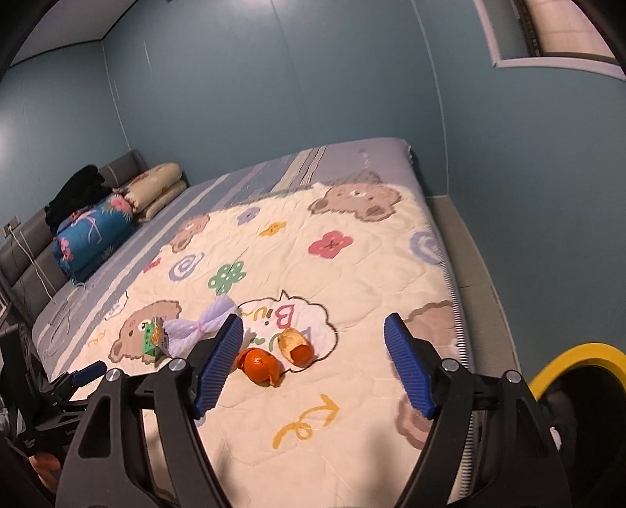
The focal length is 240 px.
**Question:** Using depth, how far is the point at (260,365) from the spot at pixel (285,168)? Use centimetres.
**Answer:** About 120 cm

**Question:** How far from the camera would you say the spot at pixel (153,261) is? Use centimetres.
**Answer:** About 71 cm

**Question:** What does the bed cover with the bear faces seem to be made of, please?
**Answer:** Quilted fabric

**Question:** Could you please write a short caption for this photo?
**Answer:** A robot gripper reaches over a bed with a cartoon-patterned cover and a few small items lying on it.

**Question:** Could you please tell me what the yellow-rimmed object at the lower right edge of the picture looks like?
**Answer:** It looks like a dark, open container with a yellow rim, possibly a bin.

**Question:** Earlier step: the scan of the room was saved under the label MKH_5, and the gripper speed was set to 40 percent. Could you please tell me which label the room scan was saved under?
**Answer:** MKH_5

